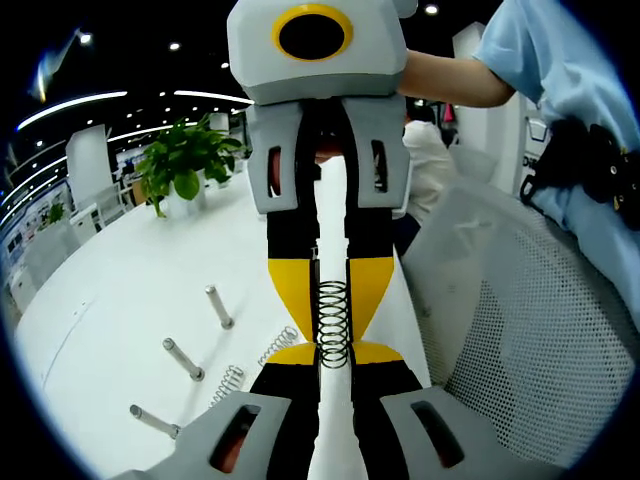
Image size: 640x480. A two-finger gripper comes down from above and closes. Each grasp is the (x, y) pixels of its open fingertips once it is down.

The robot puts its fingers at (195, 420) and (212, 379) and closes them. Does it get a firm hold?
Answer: No

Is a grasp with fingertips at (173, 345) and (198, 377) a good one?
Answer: Yes

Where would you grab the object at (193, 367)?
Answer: [[172, 371], [194, 349]]

